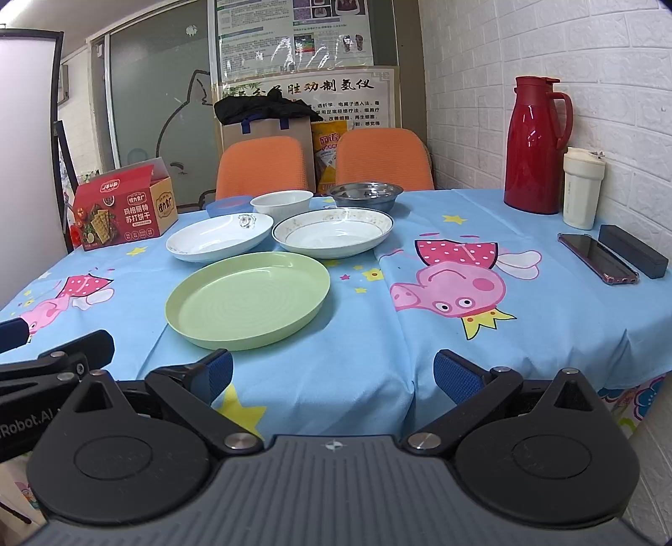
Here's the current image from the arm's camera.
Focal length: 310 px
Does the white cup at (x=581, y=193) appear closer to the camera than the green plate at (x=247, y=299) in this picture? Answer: nope
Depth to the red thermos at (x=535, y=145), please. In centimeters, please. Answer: Approximately 50.6 centimeters.
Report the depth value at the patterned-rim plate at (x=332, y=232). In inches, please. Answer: About 19.4 inches.
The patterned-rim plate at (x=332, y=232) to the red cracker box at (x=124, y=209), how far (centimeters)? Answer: Just about 44.8 centimeters.
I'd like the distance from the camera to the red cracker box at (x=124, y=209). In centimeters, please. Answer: 54.3 centimeters or so.
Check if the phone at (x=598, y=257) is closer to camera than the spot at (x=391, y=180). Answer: yep
